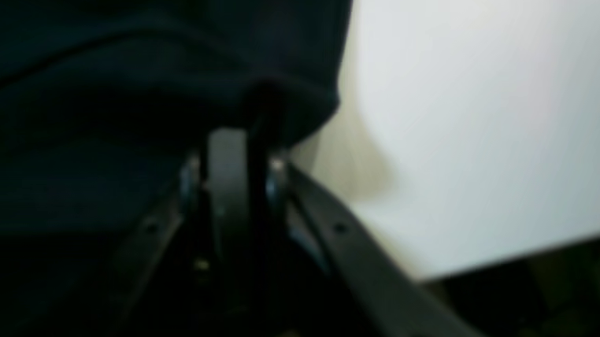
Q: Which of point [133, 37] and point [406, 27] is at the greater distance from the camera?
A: Point [406, 27]
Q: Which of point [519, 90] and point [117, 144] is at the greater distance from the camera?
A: Point [519, 90]
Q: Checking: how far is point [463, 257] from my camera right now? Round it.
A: Around 0.15 m
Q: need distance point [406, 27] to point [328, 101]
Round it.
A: Around 0.05 m
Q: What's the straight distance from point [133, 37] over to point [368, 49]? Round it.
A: Around 0.08 m
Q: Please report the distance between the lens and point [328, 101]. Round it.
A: Around 0.14 m
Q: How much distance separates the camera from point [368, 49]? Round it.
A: Around 0.16 m
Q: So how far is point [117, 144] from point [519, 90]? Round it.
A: Around 0.14 m
